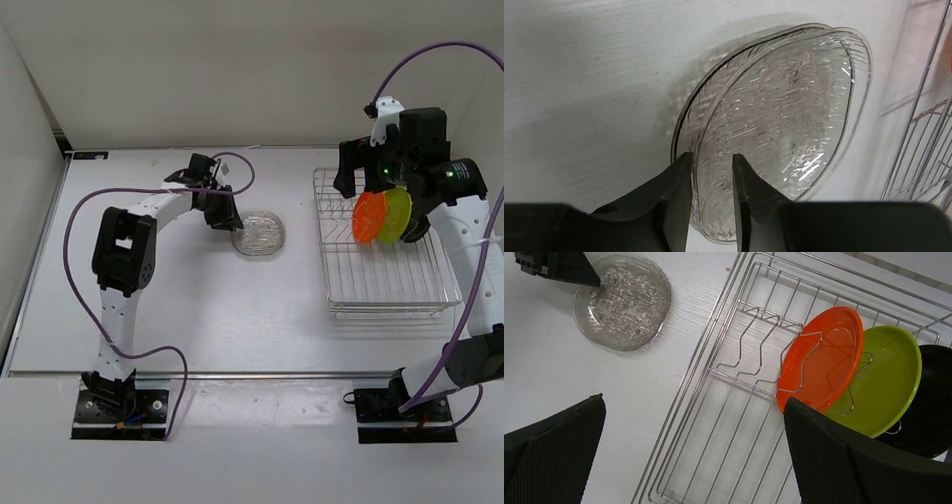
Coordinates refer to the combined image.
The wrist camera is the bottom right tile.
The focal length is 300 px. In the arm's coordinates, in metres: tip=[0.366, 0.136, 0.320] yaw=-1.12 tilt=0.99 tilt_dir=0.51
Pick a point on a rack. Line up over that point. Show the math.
Rack: at (722, 411)
Going straight down, the gripper lands at: (719, 401)
Offset right in the picture ≈ 0.003 m
Offset up in the picture ≈ -0.016 m
Picture right, in the arm's axes = (cos(yaw), sin(yaw)) = (cos(-1.12), sin(-1.12)) = (0.436, -0.900)
Picture up, in the arm's axes = (-sin(yaw), cos(yaw)) = (0.900, 0.436)
Move = offset right * picture right + offset up * picture up = 0.003 * (0.436, -0.900) + (-0.016) * (0.900, 0.436) = (-0.013, -0.010) m
Goal = tip + move = (0.366, 0.136) + (-0.013, -0.010) = (0.353, 0.126) m
Length of the move = sqrt((-0.013)^2 + (-0.010)^2) = 0.016 m
Lined up already (within 0.02 m)? 0.016 < 0.02, so yes
